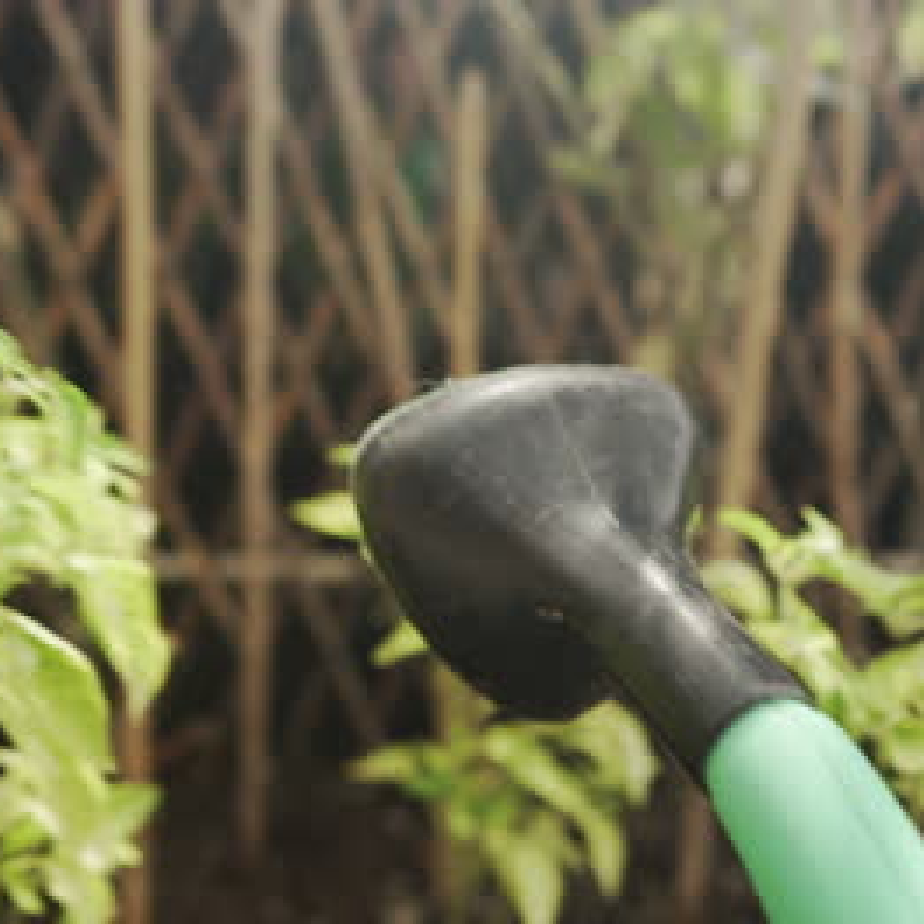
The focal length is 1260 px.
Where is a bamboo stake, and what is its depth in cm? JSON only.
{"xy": [470, 229], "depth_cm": 79.2}
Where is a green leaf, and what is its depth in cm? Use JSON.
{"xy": [40, 691], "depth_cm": 39.1}
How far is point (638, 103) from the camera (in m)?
0.871
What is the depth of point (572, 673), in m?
0.359
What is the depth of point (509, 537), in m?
0.339
